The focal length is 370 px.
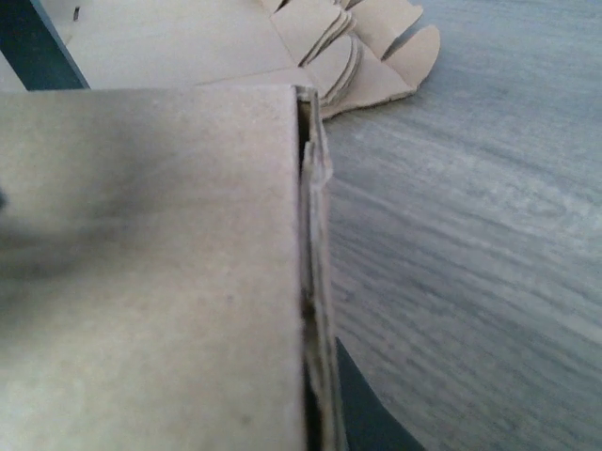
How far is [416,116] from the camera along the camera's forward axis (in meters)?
0.233

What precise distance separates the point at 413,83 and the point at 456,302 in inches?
6.22

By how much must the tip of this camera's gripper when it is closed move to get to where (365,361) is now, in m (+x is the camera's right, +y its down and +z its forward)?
(0.023, 0.017, 0.042)

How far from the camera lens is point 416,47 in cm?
25.4

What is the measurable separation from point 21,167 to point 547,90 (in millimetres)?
279

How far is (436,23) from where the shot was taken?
316 mm

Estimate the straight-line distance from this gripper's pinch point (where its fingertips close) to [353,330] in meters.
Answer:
0.055

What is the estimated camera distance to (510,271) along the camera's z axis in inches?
6.06

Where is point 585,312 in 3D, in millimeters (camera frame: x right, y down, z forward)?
(109, 33, 139)

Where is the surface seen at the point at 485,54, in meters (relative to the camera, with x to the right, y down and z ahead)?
(0.140, -0.129, 0.272)

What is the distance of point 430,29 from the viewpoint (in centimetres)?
25.3

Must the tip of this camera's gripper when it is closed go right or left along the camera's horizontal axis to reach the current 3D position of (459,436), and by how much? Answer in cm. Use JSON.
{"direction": "right", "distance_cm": 5.0}

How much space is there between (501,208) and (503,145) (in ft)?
0.164

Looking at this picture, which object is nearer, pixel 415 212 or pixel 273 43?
pixel 415 212

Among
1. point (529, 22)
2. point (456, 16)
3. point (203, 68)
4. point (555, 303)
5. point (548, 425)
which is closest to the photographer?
point (548, 425)

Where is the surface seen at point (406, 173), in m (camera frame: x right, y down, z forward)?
(0.059, -0.028, 0.200)

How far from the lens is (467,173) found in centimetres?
19.5

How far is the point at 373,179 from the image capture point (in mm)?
200

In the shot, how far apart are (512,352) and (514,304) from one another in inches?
0.80

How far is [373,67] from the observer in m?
0.264

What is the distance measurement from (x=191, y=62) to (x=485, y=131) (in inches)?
8.41

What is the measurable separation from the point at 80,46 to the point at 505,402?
1.241 ft

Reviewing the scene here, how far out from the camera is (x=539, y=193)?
17.9 cm

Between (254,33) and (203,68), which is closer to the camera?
(203,68)

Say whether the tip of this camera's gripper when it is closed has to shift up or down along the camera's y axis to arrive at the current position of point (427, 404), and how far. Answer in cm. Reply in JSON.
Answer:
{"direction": "down", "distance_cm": 2.7}

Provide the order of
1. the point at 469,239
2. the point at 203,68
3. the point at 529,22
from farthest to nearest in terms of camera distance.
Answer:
the point at 529,22 → the point at 203,68 → the point at 469,239
